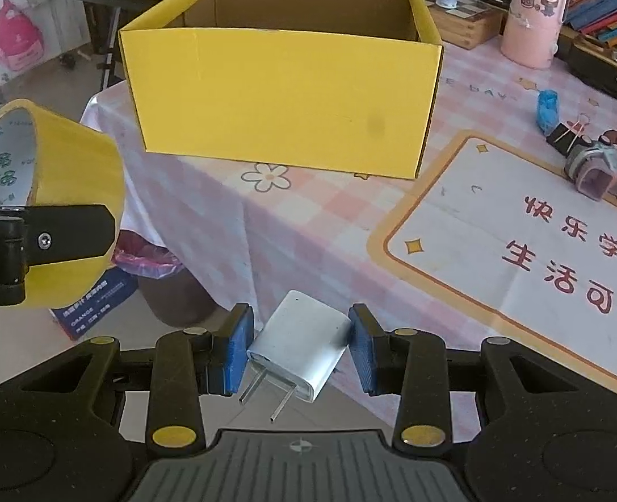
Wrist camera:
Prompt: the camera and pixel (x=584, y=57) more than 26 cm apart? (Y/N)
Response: Y

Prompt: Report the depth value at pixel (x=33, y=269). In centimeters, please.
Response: Approximately 12 cm.

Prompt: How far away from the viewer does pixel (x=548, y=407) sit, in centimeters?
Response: Somewhere near 6 cm.

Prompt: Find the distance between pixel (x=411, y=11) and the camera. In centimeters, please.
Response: It's roughly 40 cm from the lens.

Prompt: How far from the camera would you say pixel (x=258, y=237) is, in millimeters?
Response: That's 335 mm.

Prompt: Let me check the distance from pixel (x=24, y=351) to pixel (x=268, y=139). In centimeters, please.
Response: Roughly 110 cm.

